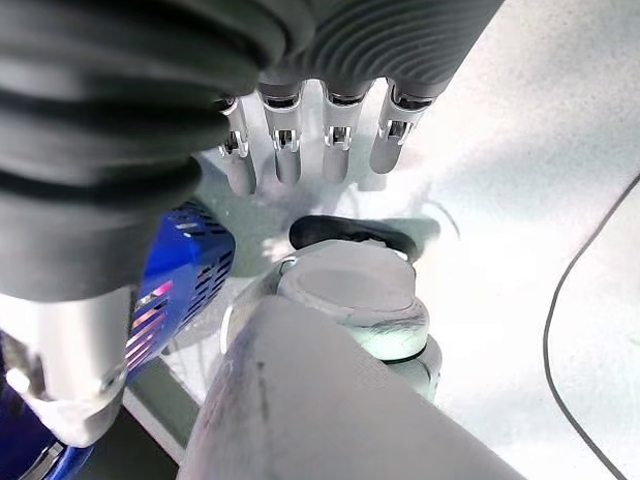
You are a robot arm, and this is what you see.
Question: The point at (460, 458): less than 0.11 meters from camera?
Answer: yep

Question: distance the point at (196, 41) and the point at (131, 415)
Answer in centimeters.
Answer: Roughly 76.3 centimeters in a straight line.

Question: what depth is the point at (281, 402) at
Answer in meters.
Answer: Depth: 0.083 meters.

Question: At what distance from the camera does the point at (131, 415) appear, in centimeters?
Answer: About 61.5 centimeters from the camera.

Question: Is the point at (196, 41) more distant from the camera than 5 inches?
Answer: nope

